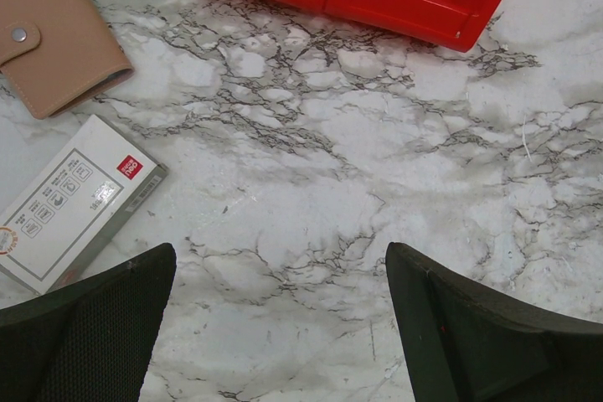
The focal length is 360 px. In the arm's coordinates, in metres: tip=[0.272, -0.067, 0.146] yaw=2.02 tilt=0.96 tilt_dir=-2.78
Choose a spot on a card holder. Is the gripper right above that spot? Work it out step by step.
Card holder: pixel (51, 48)
Going straight down, the gripper lands at: (265, 243)
Gap right in the image ≈ -0.151 m
Gap up in the image ≈ 0.137 m
Image right, in the arm's axes = (cos(yaw), sin(yaw)) = (cos(2.02), sin(2.02)) = (-0.434, 0.901)
Image up, in the arm's axes = (-sin(yaw), cos(yaw)) = (-0.901, -0.434)
Move = gap right × image right + gap up × image up = -0.151 × (-0.434, 0.901) + 0.137 × (-0.901, -0.434) = (-0.058, -0.196) m
Target = tip + move = (0.272, -0.067) + (-0.058, -0.196) = (0.214, -0.263) m
Length of the move = √((-0.058)² + (-0.196)²) = 0.204 m
Lined up (within 0.02 m)? 0.204 ≥ 0.02, so no
